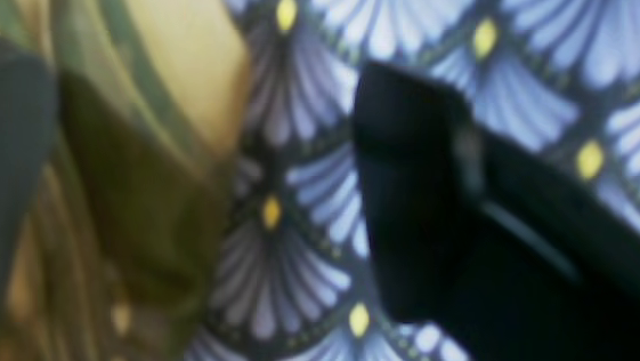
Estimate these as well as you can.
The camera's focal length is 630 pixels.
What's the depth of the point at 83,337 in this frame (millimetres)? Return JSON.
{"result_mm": 95}
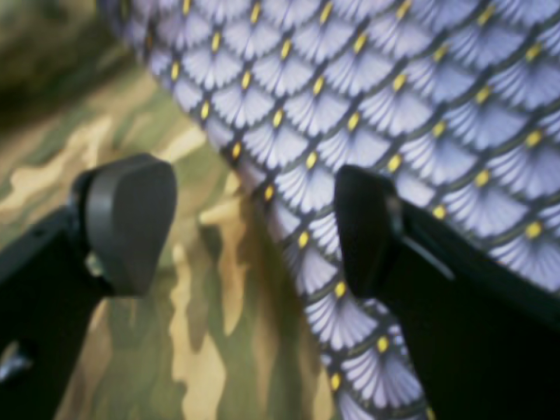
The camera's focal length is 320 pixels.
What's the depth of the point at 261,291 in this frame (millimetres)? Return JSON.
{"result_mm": 150}
